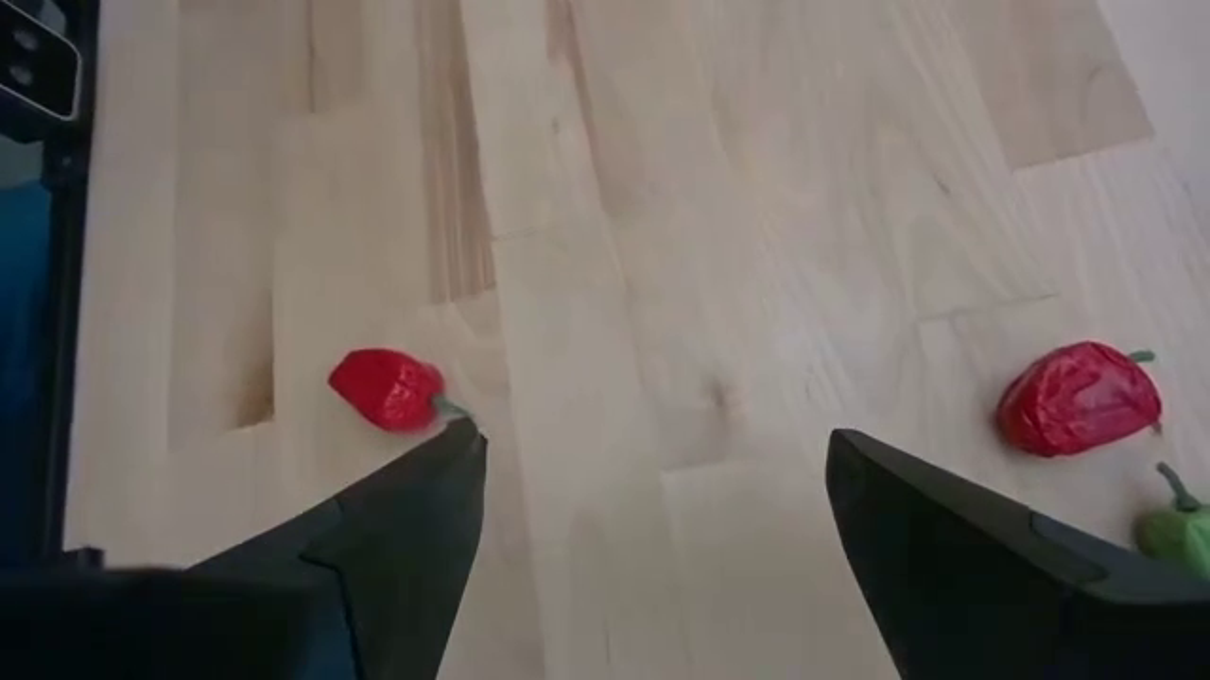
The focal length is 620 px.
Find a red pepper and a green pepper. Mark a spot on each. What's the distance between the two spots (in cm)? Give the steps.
Red pepper: at (1082, 399), depth ≈ 17.0 cm
Green pepper: at (1175, 527), depth ≈ 16.8 cm
Offset in the image plane ≈ 4.3 cm
Depth offset = 17.0 - 16.8 = 0.2 cm
Total distance = sqrt(offset in the image plane^2 + depth offset^2) = sqrt(4.3^2 + 0.2^2) = 4.3 cm
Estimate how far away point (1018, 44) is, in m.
0.220
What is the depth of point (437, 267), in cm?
23.6
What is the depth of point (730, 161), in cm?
22.7
